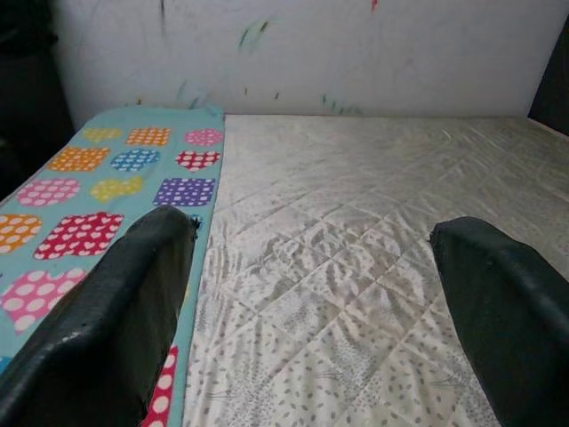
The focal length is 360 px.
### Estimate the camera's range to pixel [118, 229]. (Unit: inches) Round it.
It's roughly 28 in from the lens.

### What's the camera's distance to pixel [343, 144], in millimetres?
Close to 1137 mm.

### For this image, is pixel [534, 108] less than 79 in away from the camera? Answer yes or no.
yes

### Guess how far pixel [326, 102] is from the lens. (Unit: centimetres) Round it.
Estimated at 137 cm.

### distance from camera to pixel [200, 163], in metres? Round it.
The camera is 0.98 m from pixel [200, 163].

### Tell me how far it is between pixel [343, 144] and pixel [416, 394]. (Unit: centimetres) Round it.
Close to 81 cm.

